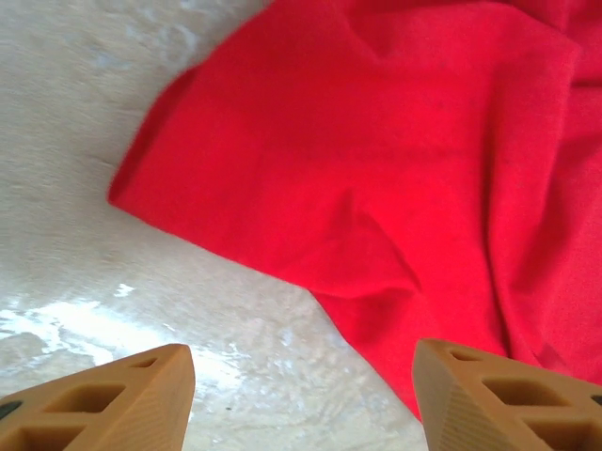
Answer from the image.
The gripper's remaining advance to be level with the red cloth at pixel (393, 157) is 8.2 cm.
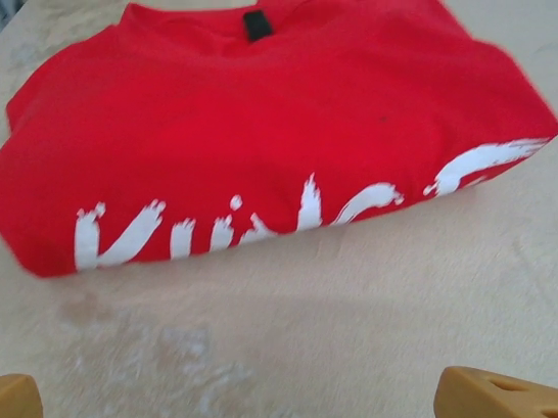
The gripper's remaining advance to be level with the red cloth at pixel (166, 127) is 11.4 cm.
